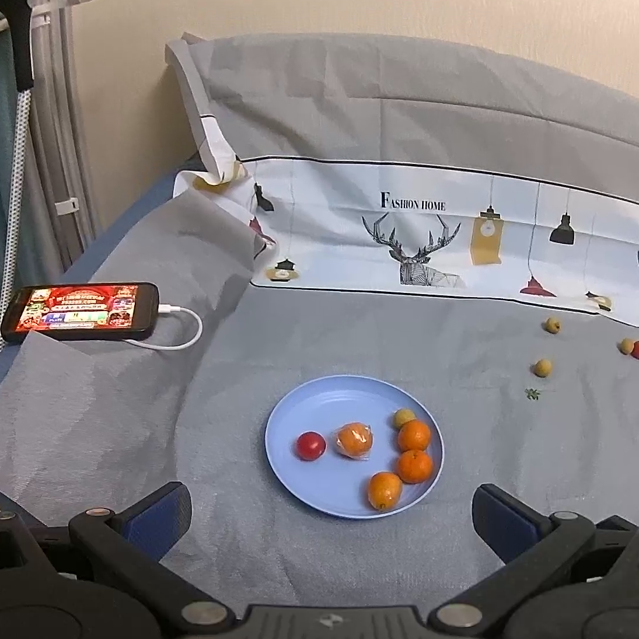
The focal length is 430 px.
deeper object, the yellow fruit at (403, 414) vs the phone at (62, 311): The yellow fruit
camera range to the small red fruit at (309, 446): 461mm
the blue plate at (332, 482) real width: 197mm
